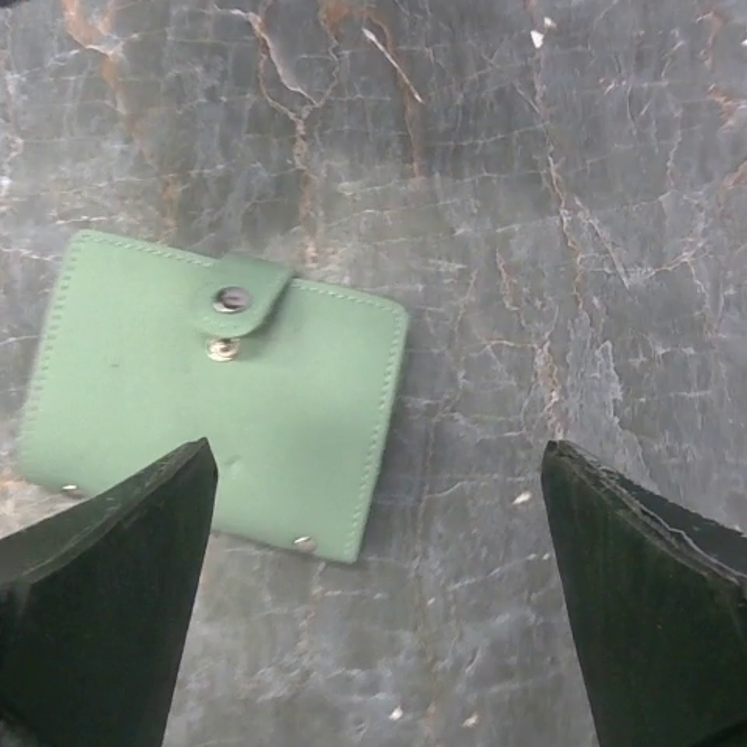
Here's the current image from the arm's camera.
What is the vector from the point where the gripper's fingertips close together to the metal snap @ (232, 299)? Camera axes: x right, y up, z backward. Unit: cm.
(-4.1, 3.8, -4.1)
